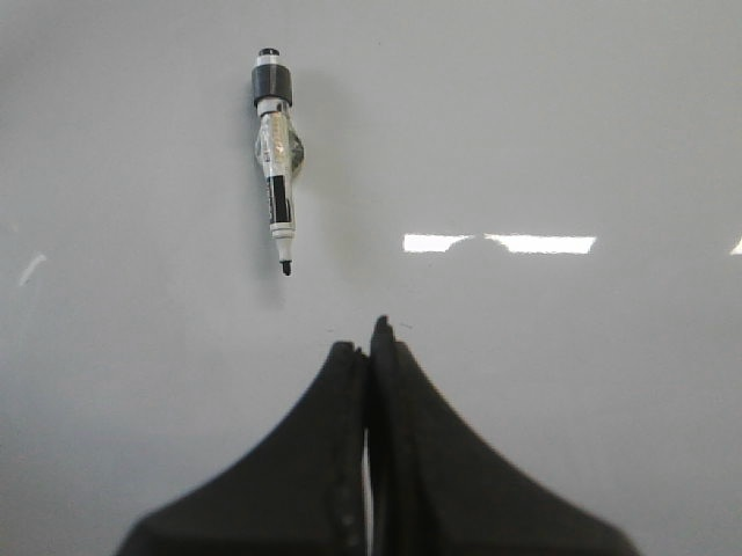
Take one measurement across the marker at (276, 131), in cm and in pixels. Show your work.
True span ~ 11.3 cm
Edges: (262, 49), (294, 231)
Apparent span = sqrt((294 - 262)**2 + (231 - 49)**2) = 185 px
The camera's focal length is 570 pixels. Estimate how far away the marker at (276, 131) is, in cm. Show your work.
Depth = focal length * true span / apparent span = 570 * 11.3 / 185 = 34.8 cm
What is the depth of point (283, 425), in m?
0.09
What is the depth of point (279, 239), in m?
0.34
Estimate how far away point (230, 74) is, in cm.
37.5
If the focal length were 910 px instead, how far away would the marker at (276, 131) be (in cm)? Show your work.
Depth = focal length * true span / apparent span = 910 * 11.3 / 185 = 55.6 cm
